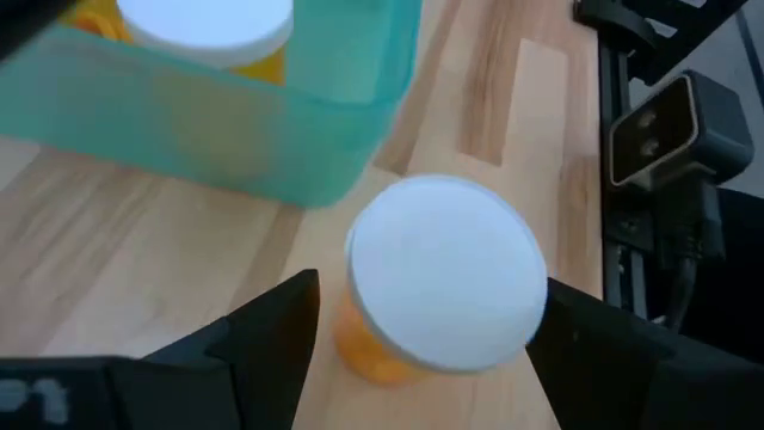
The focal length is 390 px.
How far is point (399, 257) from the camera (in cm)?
7.7
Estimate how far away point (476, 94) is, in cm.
22.0
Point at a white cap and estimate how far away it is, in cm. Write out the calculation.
Location: (223, 34)
Edges: (130, 34), (290, 34)
Size in pixels = 290 - 130 = 160 px
Real size ≈ 4.3 cm
Distance from the camera = focal length * real size / size in pixels = 390 * 4.3 / 160 = 10.5 cm
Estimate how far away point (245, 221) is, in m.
0.155
